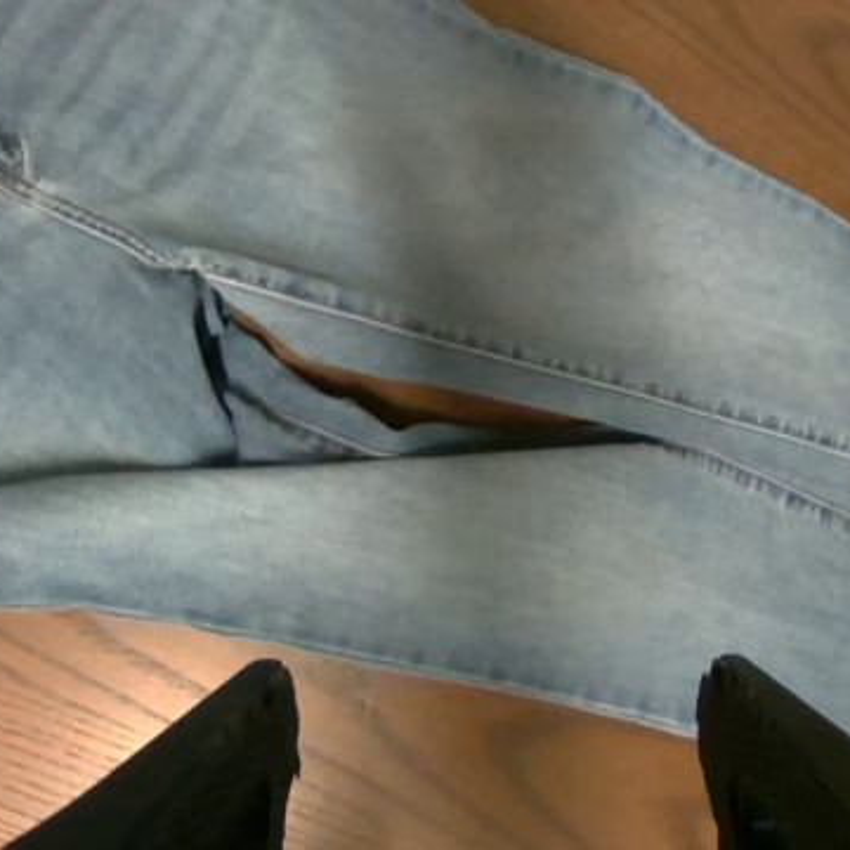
distance left right from fingers to the jeans @ 55,180, in mm? A rough figure will do. Answer in JSON. Positive means right.
Answer:
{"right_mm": -219}
how far ahead along the gripper direction is the jeans @ 55,180
(in mm) A rough figure will do. Answer in JSON.
Answer:
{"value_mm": 318}
Where is the jeans @ 55,180 vertically relative to where my hand is pointing, in the wrist camera image, in mm? A rough figure will do. Answer in JSON. Positive means down.
Answer:
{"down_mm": -16}
